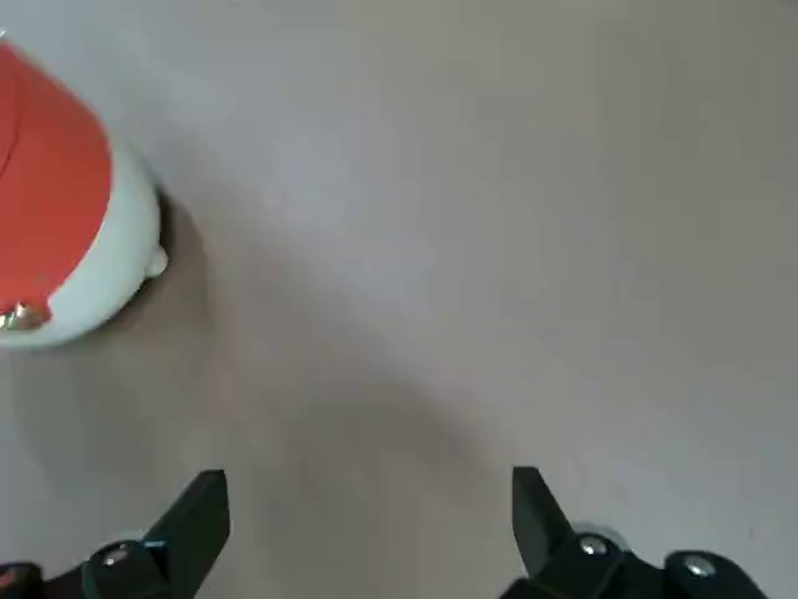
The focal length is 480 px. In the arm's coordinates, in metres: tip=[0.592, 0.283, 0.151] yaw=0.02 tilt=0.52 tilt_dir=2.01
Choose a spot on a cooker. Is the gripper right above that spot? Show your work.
Cooker: at (51, 211)
Going straight down, the gripper lands at: (443, 473)
Offset right in the image ≈ -0.205 m
Offset up in the image ≈ 0.144 m
Image right, in the arm's axes = (cos(yaw), sin(yaw)) = (cos(0.02), sin(0.02)) = (1.000, 0.020)
Image up, in the arm's axes = (-sin(yaw), cos(yaw)) = (-0.020, 1.000)
Move = offset right × image right + offset up × image up = -0.205 × (1.000, 0.020) + 0.144 × (-0.020, 1.000) = (-0.208, 0.140) m
Goal = tip + move = (0.592, 0.283) + (-0.208, 0.140) = (0.384, 0.423) m
Length of the move = √((-0.208)² + 0.140²) = 0.251 m
Lined up (within 0.02 m)? 0.251 ≥ 0.02, so no
